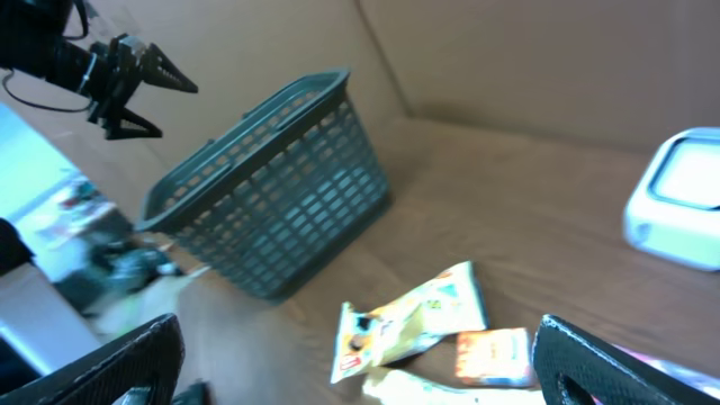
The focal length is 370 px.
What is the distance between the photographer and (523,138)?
2.284ft

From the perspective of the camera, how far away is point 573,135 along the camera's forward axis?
62.7 centimetres

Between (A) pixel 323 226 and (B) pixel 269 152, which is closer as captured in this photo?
(B) pixel 269 152

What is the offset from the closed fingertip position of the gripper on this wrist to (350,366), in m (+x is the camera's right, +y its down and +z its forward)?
(-0.007, 0.163, 0.342)

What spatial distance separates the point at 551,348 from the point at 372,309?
0.49 meters

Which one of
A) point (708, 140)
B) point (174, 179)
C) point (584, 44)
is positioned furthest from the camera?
point (174, 179)

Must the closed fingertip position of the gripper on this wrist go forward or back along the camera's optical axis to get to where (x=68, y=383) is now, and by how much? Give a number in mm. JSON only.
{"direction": "back", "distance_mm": 34}

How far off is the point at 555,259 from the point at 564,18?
0.34m

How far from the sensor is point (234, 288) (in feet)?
2.69

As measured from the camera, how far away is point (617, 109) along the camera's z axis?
0.53 m

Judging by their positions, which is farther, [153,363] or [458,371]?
[458,371]

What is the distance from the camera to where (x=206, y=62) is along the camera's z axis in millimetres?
844

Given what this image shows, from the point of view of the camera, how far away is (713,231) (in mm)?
343

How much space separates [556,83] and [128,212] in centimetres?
95.1

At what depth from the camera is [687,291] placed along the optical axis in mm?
365

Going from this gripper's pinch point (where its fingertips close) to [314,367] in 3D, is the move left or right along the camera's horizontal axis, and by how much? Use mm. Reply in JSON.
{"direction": "left", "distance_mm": 62}

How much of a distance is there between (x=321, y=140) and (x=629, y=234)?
1.454ft

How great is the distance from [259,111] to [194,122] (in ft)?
0.62

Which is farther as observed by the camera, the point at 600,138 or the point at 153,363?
the point at 600,138

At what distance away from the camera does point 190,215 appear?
1.774ft

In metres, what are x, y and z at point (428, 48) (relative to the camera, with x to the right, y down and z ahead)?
(0.159, -0.339, 0.812)

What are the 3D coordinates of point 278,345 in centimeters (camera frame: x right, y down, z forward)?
(-13.1, 24.2, 60.8)

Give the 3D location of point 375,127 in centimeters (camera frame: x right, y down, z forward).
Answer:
(5.5, -22.1, 110.0)

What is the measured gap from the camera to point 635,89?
0.49m

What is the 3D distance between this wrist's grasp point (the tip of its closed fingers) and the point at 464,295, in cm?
39.0

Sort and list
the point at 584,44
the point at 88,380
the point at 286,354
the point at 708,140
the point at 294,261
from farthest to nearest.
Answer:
1. the point at 294,261
2. the point at 286,354
3. the point at 584,44
4. the point at 708,140
5. the point at 88,380

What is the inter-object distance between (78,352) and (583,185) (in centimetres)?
68.8
